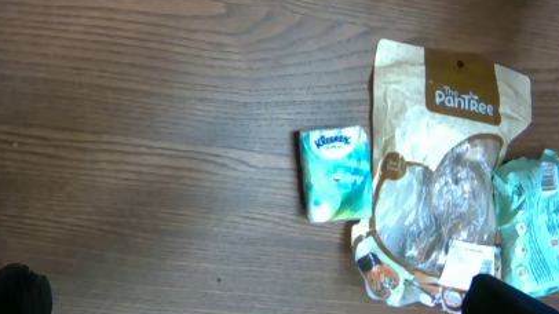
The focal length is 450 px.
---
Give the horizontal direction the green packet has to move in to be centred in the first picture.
left

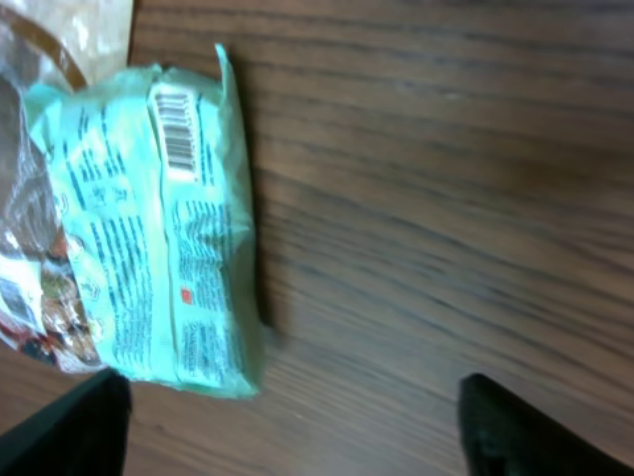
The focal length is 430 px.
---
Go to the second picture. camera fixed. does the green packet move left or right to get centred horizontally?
right

